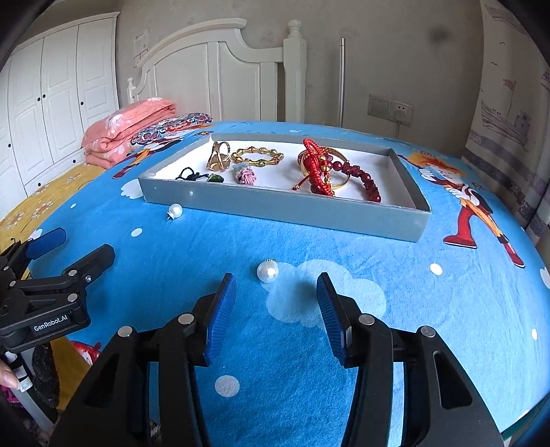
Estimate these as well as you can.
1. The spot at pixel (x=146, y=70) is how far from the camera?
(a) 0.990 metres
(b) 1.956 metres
a
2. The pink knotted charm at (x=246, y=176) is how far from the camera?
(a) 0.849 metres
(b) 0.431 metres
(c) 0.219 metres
c
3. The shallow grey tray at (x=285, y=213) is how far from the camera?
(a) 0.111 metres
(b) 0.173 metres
b
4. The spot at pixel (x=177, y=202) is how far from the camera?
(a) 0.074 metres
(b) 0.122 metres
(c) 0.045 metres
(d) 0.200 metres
d
